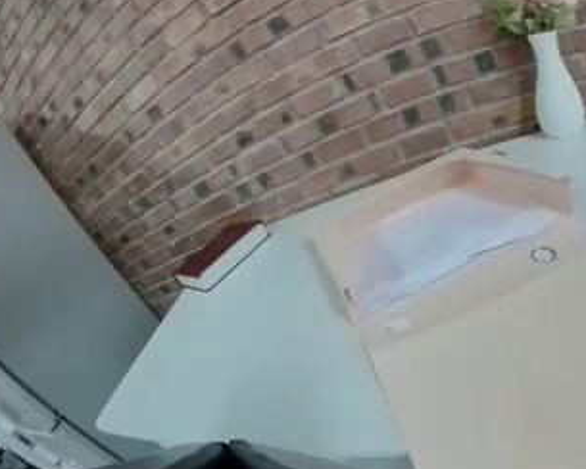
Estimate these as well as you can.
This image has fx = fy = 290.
Prompt: Which sits in front relative to the camera, the point at (116, 183) or the point at (410, 223)?
Response: point at (410, 223)

Prompt: So how far is the point at (116, 183) from the point at (400, 270)? (Unit: centimeters)
Response: 87.1

Prompt: How far does the point at (281, 348) lie from the point of view of this shot? (Unit: centimeters)
Response: 38.2

Prompt: Of the point at (400, 270) and the point at (35, 396), which has the smaller depth?
Response: point at (400, 270)

Prompt: So how far away from us is the point at (135, 373) in this picture? (Unit: centimeters)
Response: 46.8

Prompt: The point at (35, 396) from the point at (410, 223), distance? (Unit: centimeters)
Response: 97.0

Prompt: how far away is the point at (488, 223) from the camera in this shot
(Unit: centimeters)
Response: 42.7

